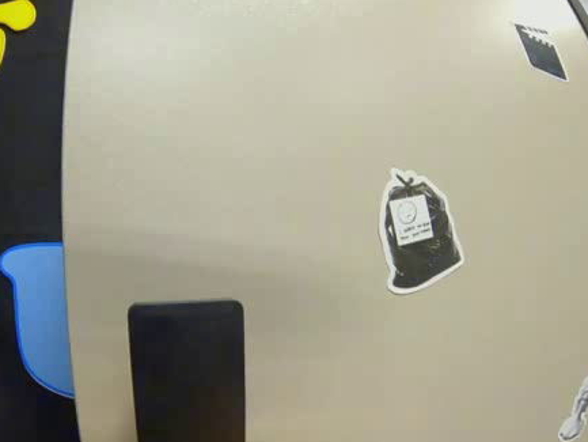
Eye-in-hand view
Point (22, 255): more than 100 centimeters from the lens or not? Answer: No
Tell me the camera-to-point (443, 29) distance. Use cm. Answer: Roughly 17.8 centimeters
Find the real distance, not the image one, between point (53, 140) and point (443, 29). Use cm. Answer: Roughly 63.9 centimeters
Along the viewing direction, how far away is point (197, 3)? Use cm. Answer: Roughly 15.4 centimeters
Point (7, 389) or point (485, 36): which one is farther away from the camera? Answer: Point (7, 389)
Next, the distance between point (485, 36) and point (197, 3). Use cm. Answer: Roughly 13.2 centimeters
